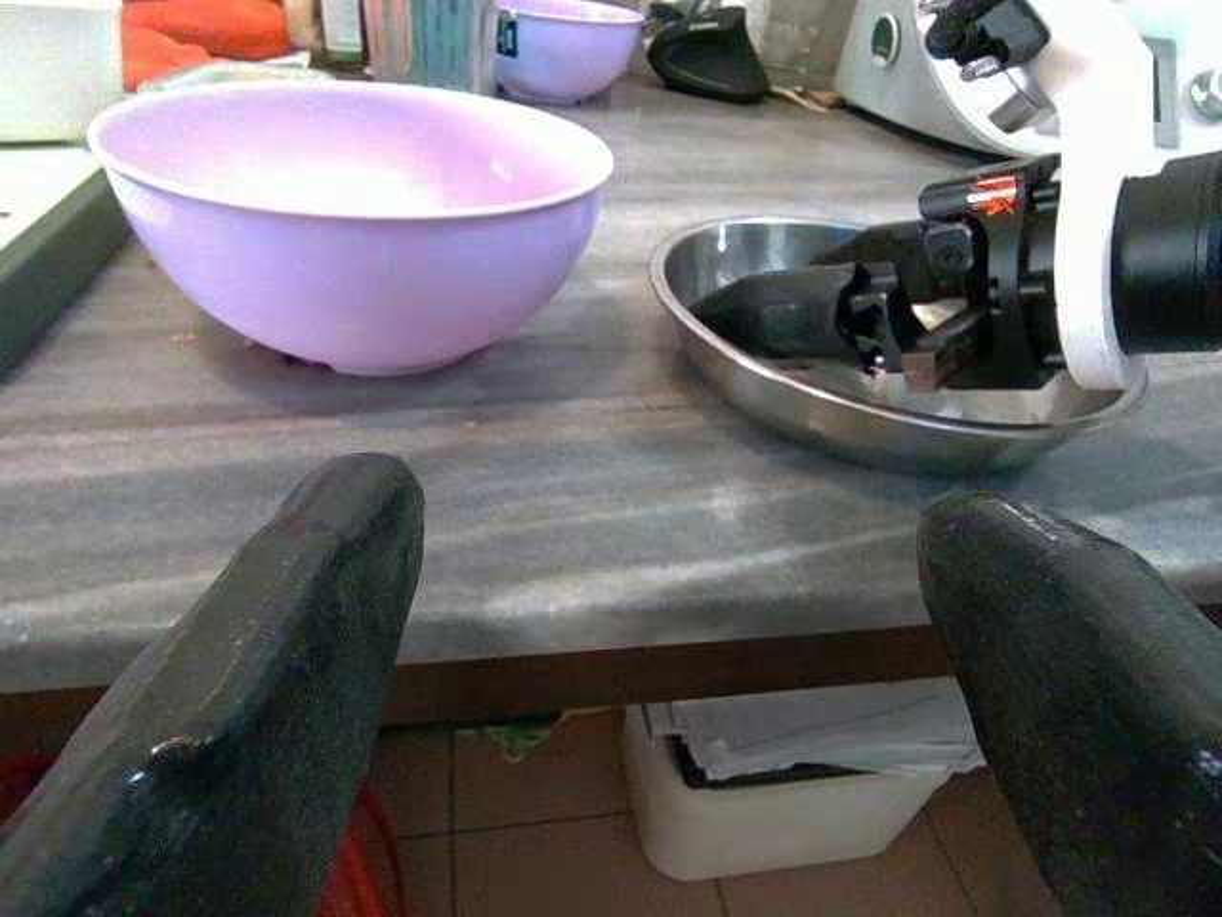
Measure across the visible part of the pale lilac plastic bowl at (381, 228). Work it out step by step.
True size ≈ 11.9 cm
Edge pixels: (134, 228), (592, 228)
Apparent size = 592 - 134 = 458 px
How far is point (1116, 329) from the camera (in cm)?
19.0
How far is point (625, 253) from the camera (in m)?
0.341
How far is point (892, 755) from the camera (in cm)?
72.1
